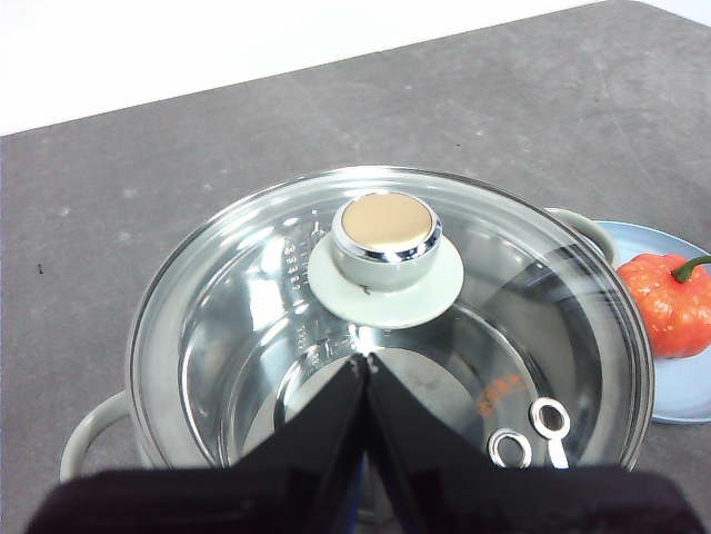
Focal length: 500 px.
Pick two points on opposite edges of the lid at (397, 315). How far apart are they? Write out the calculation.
True size ~ 24.0 cm
Edge pixels: (137, 316), (636, 315)
Size in pixels = sqrt((636 - 137)**2 + (316 - 315)**2) = 499 px
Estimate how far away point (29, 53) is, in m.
0.58
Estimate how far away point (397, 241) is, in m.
0.20
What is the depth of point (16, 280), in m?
0.45
